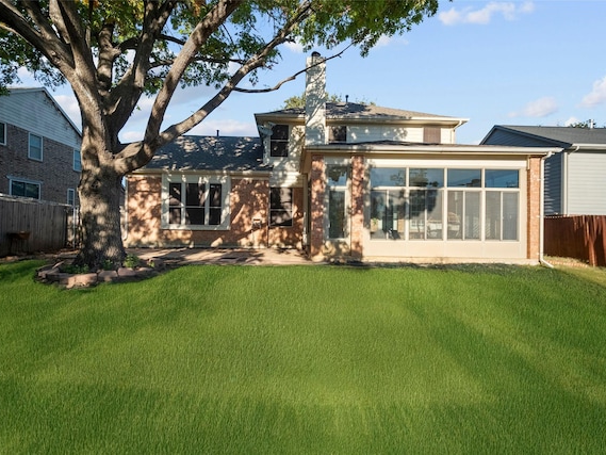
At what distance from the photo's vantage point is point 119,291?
22.6 feet

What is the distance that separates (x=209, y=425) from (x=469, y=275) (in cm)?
660

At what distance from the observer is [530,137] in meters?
19.6

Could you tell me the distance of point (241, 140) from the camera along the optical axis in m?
20.2

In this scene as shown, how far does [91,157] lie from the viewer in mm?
8121

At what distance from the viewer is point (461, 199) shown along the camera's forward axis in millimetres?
12160

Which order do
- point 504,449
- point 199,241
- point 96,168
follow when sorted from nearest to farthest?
point 504,449
point 96,168
point 199,241

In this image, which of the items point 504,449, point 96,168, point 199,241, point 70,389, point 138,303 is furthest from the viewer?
point 199,241

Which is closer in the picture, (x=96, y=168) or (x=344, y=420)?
(x=344, y=420)

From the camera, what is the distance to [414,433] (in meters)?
3.45

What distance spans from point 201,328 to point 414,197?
8556 millimetres

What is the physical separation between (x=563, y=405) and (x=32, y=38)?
1023 cm

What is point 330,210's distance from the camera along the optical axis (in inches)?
472

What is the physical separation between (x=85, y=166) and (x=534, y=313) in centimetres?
909

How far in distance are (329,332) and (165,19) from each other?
8.41 m

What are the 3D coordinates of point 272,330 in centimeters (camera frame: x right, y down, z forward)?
(-45, 150, 555)

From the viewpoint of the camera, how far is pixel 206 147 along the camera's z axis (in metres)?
18.6

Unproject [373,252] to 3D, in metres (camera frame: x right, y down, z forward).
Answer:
(2.18, 0.76, 11.96)

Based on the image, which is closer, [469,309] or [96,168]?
[469,309]

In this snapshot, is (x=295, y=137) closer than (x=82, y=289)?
No

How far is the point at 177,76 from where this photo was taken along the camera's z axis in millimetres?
7703

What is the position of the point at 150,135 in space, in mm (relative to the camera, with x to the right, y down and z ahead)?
(-3161, -1899, 7831)

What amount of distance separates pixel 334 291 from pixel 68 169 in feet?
74.8
